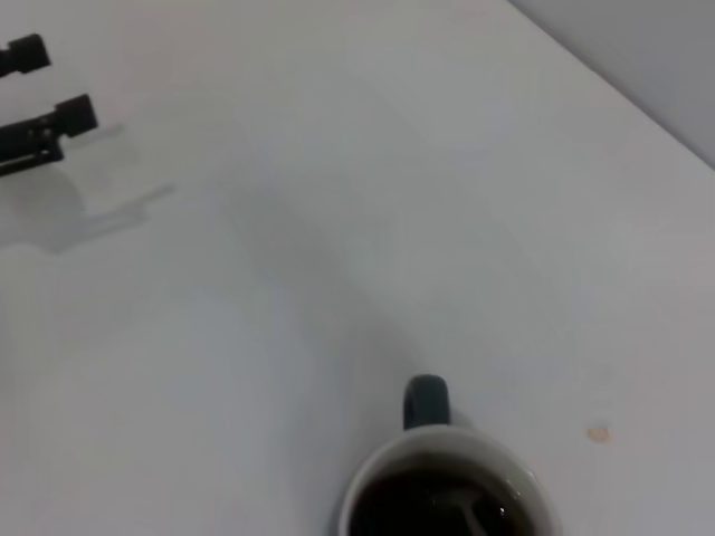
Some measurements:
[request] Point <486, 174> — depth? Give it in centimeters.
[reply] ~45.2 cm
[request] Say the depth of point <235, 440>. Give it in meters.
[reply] ~0.335 m
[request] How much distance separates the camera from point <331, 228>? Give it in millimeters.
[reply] ~418 mm
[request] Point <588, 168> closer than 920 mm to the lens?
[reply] yes
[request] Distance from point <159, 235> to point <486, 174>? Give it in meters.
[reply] ~0.214 m
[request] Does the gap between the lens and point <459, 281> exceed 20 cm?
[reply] yes
